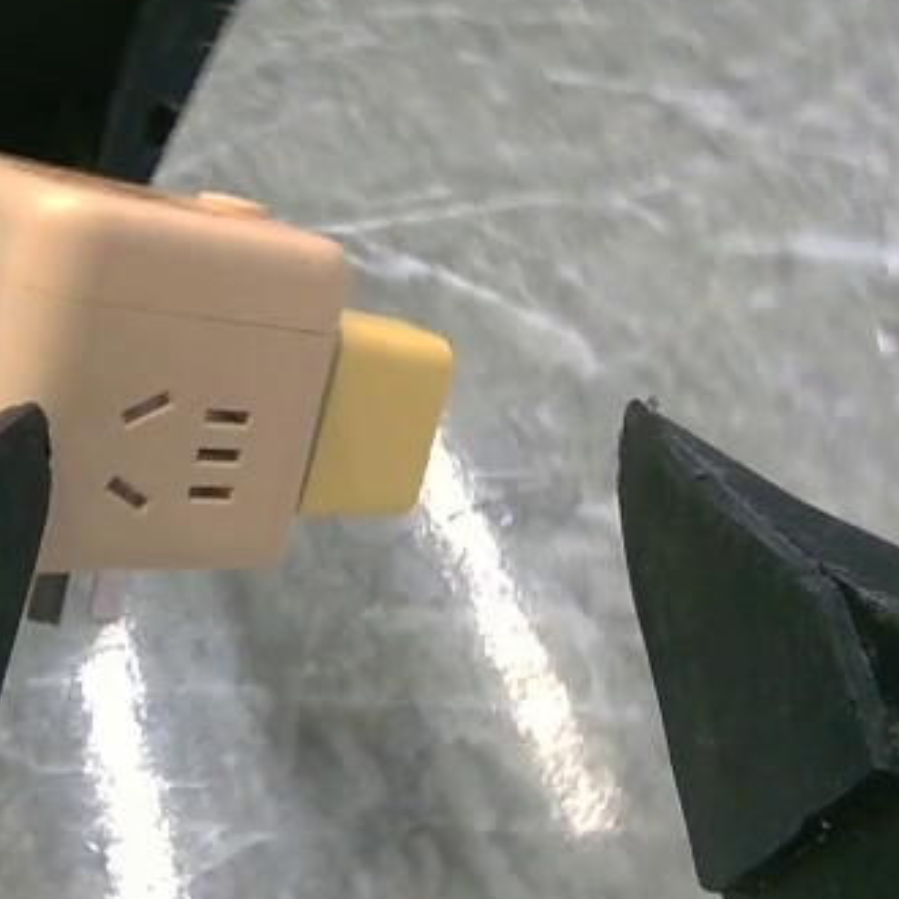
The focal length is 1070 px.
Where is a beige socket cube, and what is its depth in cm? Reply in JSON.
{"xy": [164, 320], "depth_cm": 15.8}
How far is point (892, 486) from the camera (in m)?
0.363
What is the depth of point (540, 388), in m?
0.405
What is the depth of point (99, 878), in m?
0.321
